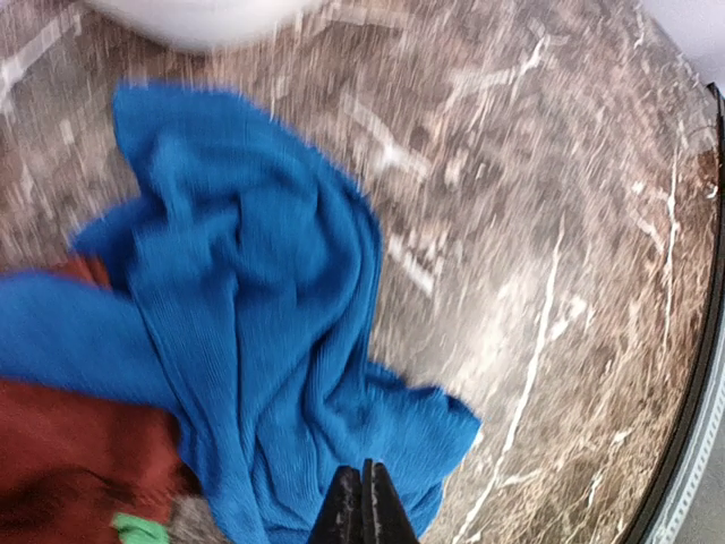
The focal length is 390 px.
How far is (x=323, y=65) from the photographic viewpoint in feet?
0.759

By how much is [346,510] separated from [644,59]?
0.599 metres

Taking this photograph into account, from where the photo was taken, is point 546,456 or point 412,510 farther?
point 546,456

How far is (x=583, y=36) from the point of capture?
32.7 cm

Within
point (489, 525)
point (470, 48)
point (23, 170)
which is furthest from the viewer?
point (470, 48)

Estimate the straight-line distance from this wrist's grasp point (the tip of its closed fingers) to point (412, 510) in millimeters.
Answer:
118

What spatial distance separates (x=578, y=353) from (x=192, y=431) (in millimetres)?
254

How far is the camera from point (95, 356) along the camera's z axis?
13.6 centimetres

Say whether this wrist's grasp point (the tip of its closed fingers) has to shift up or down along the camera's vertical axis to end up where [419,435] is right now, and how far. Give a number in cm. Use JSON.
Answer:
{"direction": "down", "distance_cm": 2.4}

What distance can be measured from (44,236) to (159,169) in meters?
0.087

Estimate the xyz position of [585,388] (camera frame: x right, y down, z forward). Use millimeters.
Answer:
(173, 85, 245)

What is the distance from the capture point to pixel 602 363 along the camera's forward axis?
0.830ft

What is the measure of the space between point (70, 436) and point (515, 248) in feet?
0.886

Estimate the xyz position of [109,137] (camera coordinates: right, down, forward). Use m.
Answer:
(-0.143, -0.080, 0.188)

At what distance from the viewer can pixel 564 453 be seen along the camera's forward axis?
233mm

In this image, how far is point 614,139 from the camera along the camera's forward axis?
303mm

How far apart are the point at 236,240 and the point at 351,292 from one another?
2.49 inches

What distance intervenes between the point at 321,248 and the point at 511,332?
0.134 m

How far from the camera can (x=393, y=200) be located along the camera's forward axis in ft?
0.744

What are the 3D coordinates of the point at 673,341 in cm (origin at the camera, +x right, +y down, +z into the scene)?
(31.3, 6.7, 28.6)

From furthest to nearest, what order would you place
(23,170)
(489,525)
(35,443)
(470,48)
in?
(470,48) > (489,525) > (23,170) > (35,443)

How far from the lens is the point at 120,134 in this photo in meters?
0.185

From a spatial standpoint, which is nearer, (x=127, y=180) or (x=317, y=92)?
(x=127, y=180)

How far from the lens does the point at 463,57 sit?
265 millimetres

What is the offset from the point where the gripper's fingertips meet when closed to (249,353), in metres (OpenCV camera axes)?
(-0.045, -0.021, 0.063)

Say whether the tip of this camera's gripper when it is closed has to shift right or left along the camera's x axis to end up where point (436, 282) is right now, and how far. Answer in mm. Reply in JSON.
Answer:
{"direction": "right", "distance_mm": 47}
